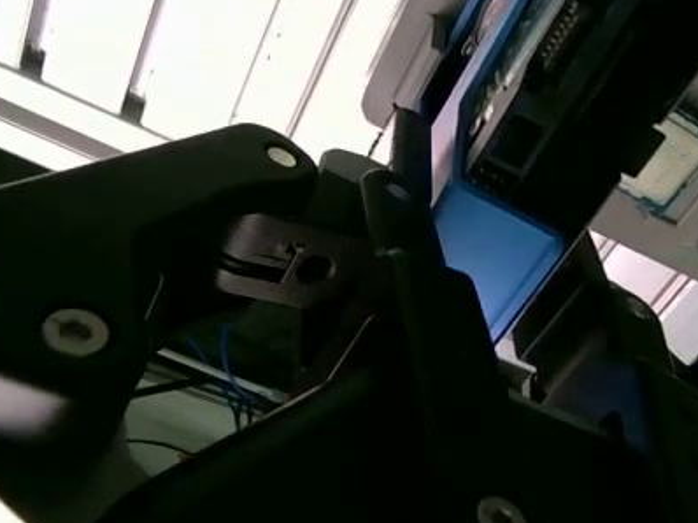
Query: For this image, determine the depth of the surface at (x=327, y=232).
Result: Roughly 0.10 m
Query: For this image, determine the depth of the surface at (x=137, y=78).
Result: Roughly 0.27 m
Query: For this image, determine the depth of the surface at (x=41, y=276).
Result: Roughly 0.07 m
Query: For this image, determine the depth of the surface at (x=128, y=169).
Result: Roughly 0.09 m
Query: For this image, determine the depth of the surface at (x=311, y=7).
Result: Roughly 0.25 m
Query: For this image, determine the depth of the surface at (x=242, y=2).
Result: Roughly 0.25 m
